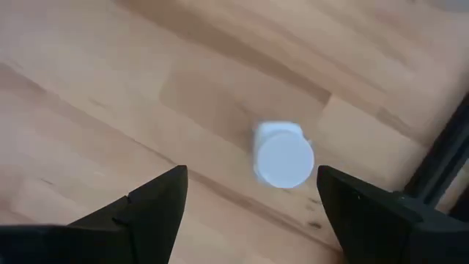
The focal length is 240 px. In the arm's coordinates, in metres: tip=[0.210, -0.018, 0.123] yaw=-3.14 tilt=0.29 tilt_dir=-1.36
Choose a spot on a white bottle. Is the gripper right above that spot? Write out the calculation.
White bottle: at (283, 155)
Spot straight below the gripper: (252, 151)
Offset right in the picture ~ 0.021 m
Offset up in the picture ~ 0.000 m
Picture right, in the arm's axes = (cos(yaw), sin(yaw)) = (cos(-3.14), sin(-3.14)) = (-1.000, -0.002)
Picture up, in the arm's axes = (-sin(yaw), cos(yaw)) = (0.002, -1.000)
Move = offset right * picture right + offset up * picture up = 0.021 * (-1.000, -0.002) + 0.000 * (0.002, -1.000) = (-0.021, 0.000) m
Target = tip + move = (0.210, -0.018) + (-0.021, 0.000) = (0.189, -0.018) m
Distance to move = sqrt((-0.021)**2 + 0.000**2) = 0.021 m
Lined up (within 0.02 m)? 0.021 >= 0.02, so no
